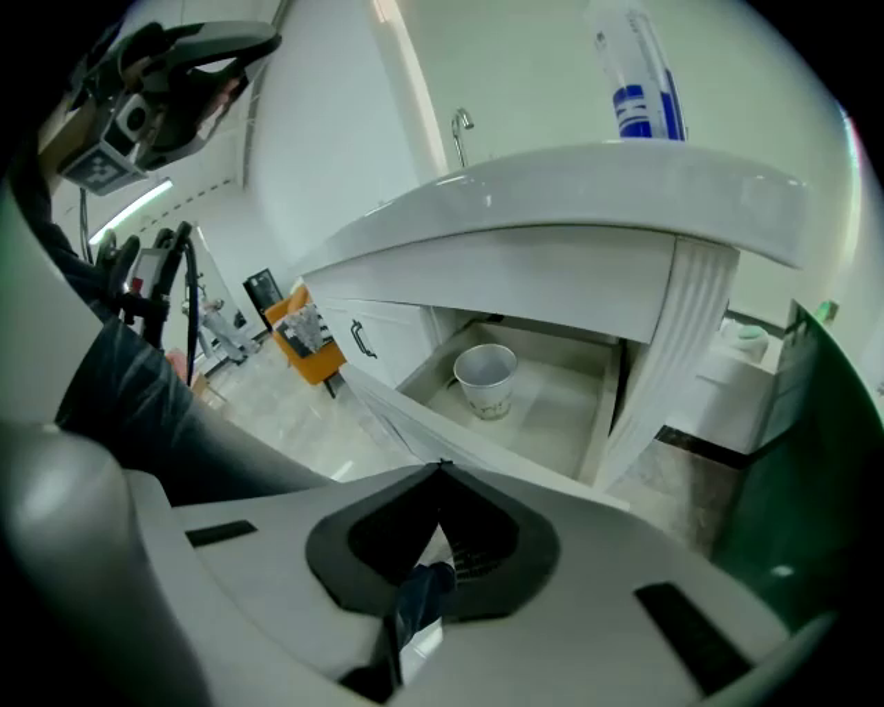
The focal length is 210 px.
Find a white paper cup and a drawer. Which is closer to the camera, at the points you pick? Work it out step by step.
White paper cup: at (486, 366), depth ≈ 28.7 cm
Drawer: at (550, 441), depth ≈ 23.3 cm
Compare the depths: 23.3 < 28.7
Answer: drawer
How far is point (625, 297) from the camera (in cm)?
12.9
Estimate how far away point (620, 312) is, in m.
0.14
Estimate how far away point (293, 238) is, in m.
1.77
